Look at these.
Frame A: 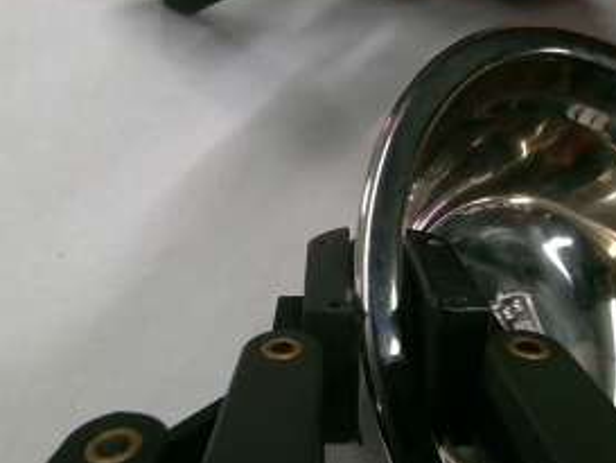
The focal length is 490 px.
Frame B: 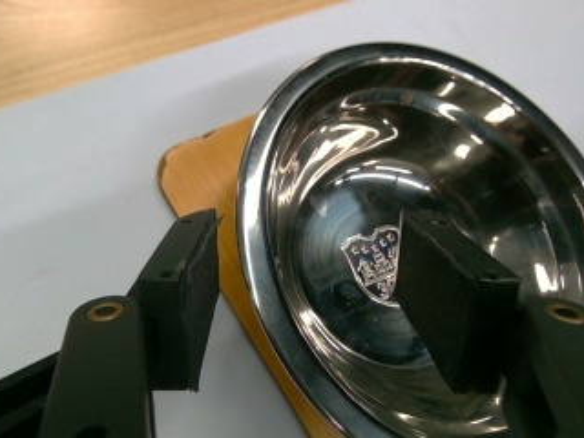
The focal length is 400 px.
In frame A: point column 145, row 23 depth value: 13.8 cm
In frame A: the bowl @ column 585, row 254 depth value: 15.0 cm
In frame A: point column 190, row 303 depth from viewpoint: 11.5 cm
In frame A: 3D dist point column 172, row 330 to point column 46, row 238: 3.4 cm
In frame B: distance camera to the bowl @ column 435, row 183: 16.7 cm
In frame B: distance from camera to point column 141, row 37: 19.0 cm
